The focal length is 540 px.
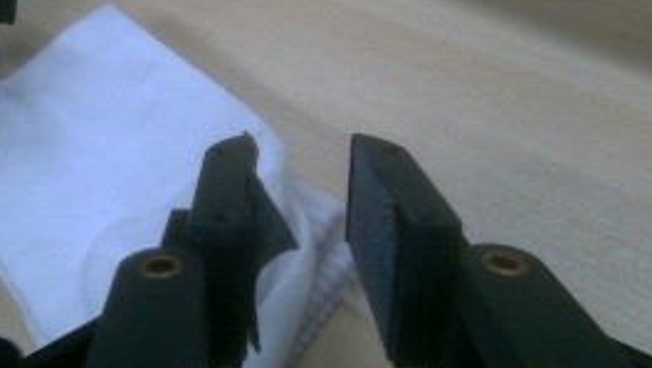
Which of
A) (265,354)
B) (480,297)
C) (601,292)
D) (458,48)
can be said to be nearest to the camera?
(480,297)

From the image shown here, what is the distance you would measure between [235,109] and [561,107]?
3.39 inches

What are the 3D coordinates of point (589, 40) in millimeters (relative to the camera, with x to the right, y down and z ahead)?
(70, -39, 151)

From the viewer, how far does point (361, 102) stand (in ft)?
0.53

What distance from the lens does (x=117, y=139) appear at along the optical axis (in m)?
0.15

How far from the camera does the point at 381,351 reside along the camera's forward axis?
0.464 ft

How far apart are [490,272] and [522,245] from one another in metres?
0.08

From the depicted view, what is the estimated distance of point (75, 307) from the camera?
0.440ft

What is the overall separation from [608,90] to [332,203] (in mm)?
77

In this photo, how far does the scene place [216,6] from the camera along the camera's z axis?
0.18 meters

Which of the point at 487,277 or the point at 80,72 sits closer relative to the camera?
the point at 487,277

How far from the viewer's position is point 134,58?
16.1 cm

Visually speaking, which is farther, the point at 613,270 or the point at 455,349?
the point at 613,270

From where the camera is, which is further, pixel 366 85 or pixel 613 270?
pixel 366 85

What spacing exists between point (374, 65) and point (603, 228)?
73mm

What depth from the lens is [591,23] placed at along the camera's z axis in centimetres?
15.2

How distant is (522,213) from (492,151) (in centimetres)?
1.8

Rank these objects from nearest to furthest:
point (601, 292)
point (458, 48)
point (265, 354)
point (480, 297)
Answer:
1. point (480, 297)
2. point (265, 354)
3. point (601, 292)
4. point (458, 48)

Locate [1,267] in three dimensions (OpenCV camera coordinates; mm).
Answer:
(-95, 25, 148)

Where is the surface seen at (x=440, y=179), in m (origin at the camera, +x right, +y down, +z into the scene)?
(0.030, -0.002, 0.150)

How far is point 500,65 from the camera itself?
0.15 m

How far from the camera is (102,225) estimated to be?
148mm

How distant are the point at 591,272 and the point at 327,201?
2.56 inches
